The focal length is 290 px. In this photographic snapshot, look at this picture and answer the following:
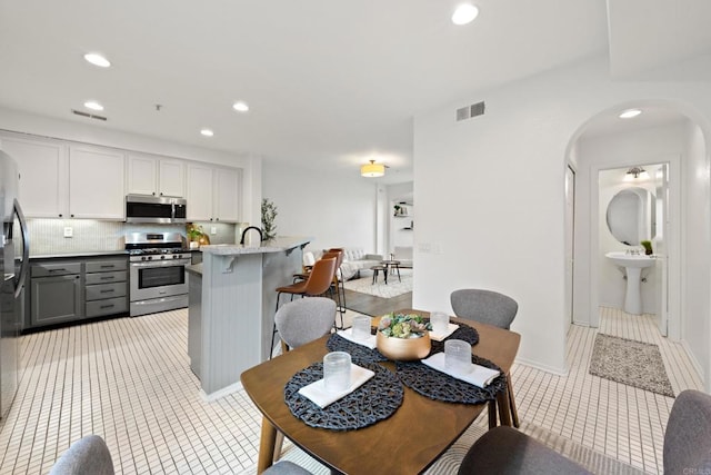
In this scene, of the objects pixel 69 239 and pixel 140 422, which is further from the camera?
pixel 69 239

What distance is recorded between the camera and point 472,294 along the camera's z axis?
210 centimetres

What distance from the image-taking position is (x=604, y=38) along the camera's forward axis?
2105mm

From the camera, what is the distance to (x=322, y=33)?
6.98ft

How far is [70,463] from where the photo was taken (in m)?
0.57

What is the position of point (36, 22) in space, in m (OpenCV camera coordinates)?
(-2.24, -1.50, 2.02)

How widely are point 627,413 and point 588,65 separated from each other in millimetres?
2678

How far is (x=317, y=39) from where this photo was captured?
86.1 inches

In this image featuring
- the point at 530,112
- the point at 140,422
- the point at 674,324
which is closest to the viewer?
the point at 140,422

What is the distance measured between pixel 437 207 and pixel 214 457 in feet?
9.36

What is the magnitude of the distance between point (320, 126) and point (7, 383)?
380cm

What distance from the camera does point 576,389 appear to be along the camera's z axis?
7.63ft

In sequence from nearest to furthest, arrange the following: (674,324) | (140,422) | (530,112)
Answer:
(140,422)
(530,112)
(674,324)

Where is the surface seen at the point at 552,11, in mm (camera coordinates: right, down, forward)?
(1280, -1464, 1869)

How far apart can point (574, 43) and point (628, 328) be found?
3540 mm

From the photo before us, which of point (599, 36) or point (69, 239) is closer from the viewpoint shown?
point (599, 36)

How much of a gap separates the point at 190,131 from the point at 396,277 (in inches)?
216

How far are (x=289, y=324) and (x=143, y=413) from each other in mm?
1347

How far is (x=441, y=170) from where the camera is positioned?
3.22 metres

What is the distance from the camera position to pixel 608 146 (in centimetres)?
377

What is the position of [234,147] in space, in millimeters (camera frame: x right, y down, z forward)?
(-2100, -1568, 5016)

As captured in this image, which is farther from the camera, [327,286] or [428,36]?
[327,286]

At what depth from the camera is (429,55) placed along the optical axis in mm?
2357
